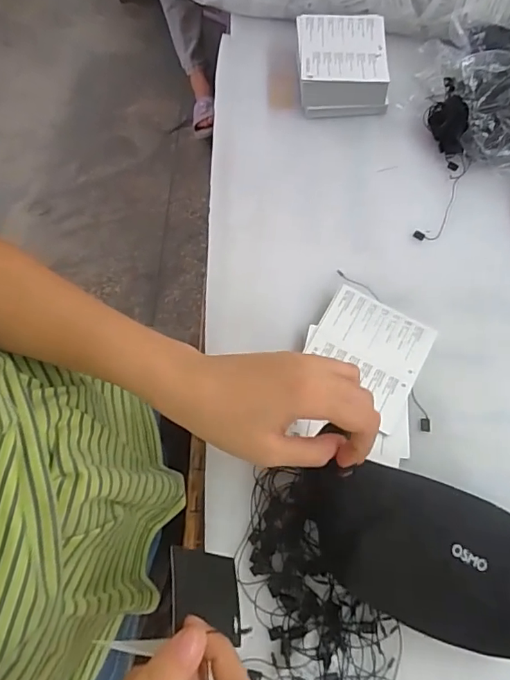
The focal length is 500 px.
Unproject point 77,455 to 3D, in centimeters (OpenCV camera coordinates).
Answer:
(-11.8, 7.4, 34.2)

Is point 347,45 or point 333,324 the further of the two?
point 347,45

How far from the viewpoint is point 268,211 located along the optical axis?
1.613 feet

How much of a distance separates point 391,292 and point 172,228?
104.6 cm

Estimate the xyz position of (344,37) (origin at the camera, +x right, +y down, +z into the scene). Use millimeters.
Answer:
(96, -327, 505)

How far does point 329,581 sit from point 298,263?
266mm

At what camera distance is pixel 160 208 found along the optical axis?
1405 mm

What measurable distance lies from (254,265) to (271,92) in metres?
0.220

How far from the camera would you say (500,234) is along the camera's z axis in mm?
467

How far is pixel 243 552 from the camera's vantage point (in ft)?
1.253

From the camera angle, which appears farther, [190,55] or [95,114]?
[95,114]

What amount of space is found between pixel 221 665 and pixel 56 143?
1673 mm

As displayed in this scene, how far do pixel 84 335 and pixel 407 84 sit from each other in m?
0.445

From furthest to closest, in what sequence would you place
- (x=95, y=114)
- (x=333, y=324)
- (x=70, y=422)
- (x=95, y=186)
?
(x=95, y=114) → (x=95, y=186) → (x=333, y=324) → (x=70, y=422)

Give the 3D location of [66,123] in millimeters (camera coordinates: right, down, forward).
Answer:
(-624, -726, 1599)

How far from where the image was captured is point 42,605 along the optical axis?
0.295m

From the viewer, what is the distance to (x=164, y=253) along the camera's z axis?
1.377 m

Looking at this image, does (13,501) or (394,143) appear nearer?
(13,501)

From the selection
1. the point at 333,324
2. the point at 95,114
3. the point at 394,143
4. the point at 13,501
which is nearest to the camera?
the point at 13,501

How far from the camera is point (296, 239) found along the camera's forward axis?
47.9cm

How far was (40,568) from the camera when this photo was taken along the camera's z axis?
29.9 centimetres

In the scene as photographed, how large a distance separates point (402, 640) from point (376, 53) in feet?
1.731

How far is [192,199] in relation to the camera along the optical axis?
4.568ft
